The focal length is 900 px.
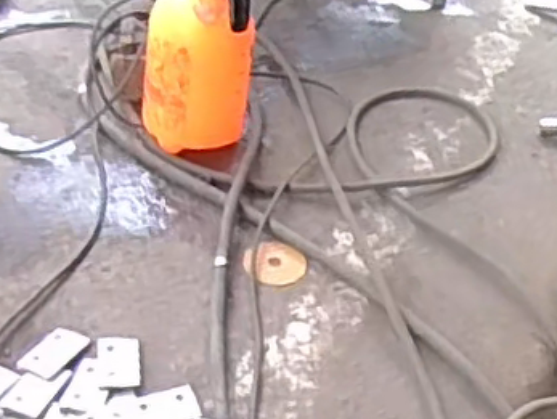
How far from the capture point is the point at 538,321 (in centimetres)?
108.0

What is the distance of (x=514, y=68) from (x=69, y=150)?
2.522 ft

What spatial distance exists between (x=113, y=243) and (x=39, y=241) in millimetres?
86

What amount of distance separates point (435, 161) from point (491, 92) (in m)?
0.244

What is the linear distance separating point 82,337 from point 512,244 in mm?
555

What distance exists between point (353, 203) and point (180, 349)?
33.9cm

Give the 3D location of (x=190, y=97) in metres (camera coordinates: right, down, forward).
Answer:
(-0.112, -0.144, 1.166)

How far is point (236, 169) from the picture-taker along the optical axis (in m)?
1.224

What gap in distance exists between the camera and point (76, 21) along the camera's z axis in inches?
59.59

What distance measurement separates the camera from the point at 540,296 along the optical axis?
3.651ft

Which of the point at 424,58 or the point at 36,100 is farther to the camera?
the point at 424,58

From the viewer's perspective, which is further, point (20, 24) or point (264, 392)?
point (20, 24)

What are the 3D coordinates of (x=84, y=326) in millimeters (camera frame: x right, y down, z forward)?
(-207, 125, 981)

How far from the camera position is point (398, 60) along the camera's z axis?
4.963 feet

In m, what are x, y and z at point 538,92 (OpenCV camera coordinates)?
(0.434, -0.196, 1.481)

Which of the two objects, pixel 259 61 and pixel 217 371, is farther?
pixel 259 61

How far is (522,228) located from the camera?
1196mm

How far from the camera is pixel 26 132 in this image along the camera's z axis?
124.8 centimetres

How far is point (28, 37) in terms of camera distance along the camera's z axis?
57.80 inches

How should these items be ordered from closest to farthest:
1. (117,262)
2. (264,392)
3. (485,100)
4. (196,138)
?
1. (264,392)
2. (117,262)
3. (196,138)
4. (485,100)

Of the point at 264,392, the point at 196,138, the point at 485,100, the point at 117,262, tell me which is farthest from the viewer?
the point at 485,100

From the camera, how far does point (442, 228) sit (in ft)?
3.809

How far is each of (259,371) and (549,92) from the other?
0.803 metres
